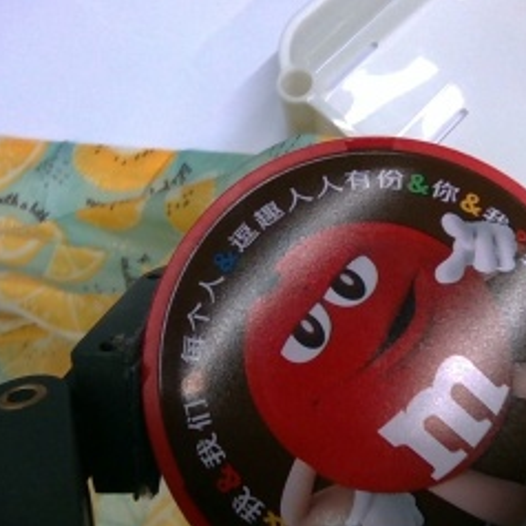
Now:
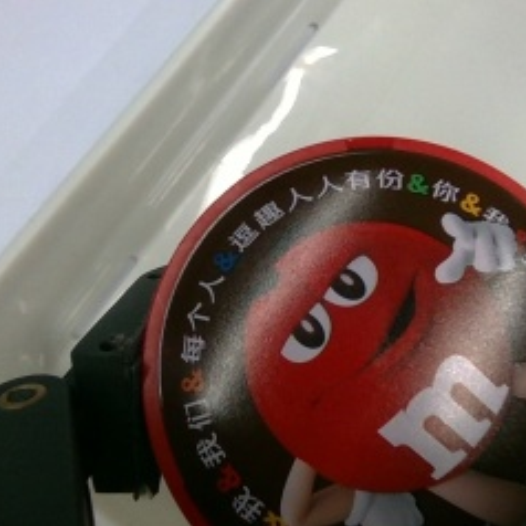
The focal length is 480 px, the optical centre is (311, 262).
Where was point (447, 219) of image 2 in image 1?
moved
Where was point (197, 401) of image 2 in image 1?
moved
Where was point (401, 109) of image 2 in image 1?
out of view
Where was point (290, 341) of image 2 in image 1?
moved
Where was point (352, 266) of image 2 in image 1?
moved
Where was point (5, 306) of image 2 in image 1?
[306, 38]
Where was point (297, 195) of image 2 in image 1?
moved
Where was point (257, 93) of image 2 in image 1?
out of view
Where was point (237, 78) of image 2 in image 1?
out of view
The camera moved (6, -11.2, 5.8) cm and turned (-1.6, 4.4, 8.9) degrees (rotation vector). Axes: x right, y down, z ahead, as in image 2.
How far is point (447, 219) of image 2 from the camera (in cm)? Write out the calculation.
Same point in image 1: it moved, so can't triangulate
Depth ≈ 7.0 cm
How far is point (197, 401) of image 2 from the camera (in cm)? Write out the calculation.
Same point in image 1: it moved, so can't triangulate
Depth ≈ 6.9 cm
